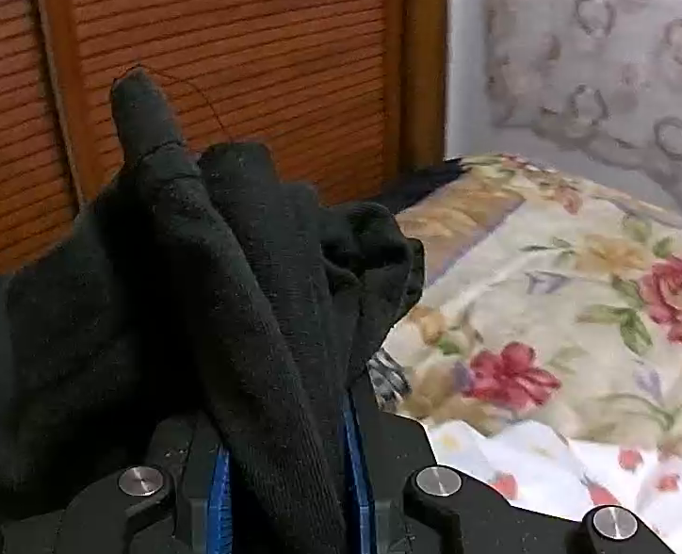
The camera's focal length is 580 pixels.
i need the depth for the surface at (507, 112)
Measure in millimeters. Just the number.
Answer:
2070
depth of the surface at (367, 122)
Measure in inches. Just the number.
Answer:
47.4
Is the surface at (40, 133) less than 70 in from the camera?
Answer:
yes
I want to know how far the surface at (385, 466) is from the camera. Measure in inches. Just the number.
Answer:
3.4
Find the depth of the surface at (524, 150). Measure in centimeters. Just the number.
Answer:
208.0
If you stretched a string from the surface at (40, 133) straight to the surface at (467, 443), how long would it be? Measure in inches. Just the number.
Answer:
27.1
